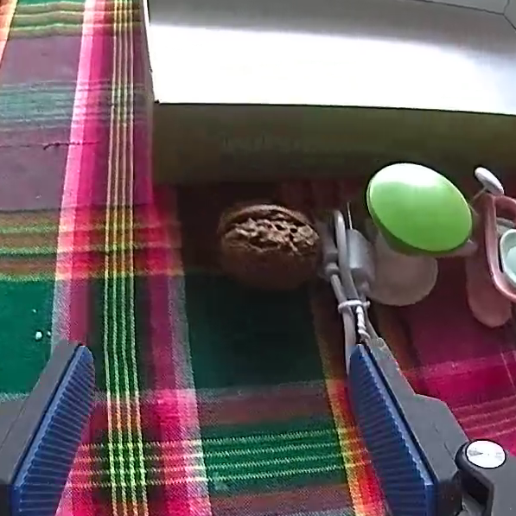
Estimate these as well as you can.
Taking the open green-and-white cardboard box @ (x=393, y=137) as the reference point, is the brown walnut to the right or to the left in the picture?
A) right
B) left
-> B) left
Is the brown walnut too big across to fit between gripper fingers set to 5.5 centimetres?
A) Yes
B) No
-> B) No
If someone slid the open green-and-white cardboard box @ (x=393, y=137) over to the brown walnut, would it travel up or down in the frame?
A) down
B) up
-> A) down
